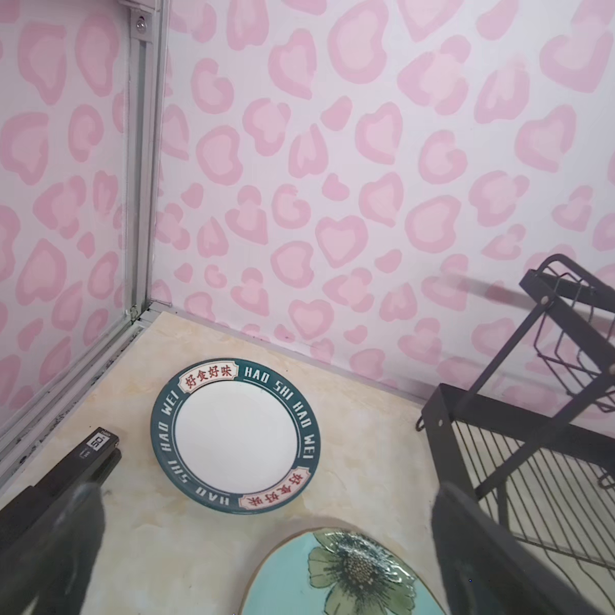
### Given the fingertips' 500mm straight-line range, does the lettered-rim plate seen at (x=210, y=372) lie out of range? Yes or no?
No

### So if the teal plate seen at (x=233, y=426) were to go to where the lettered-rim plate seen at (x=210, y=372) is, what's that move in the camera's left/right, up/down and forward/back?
Left by 35mm / up by 55mm / forward by 40mm

